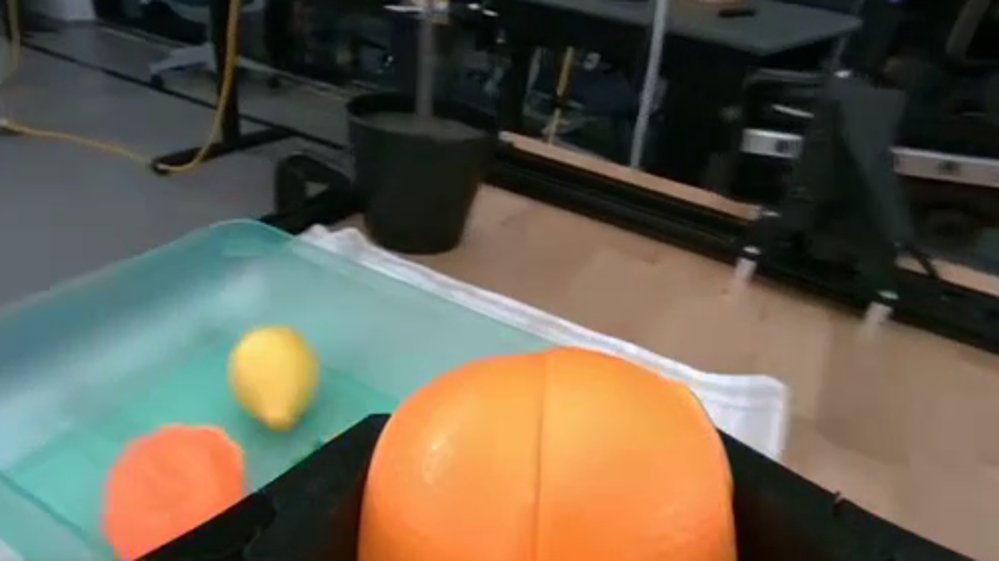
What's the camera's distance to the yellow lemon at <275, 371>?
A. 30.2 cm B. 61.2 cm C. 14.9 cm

A

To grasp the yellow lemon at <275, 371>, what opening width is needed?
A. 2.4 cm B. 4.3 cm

B

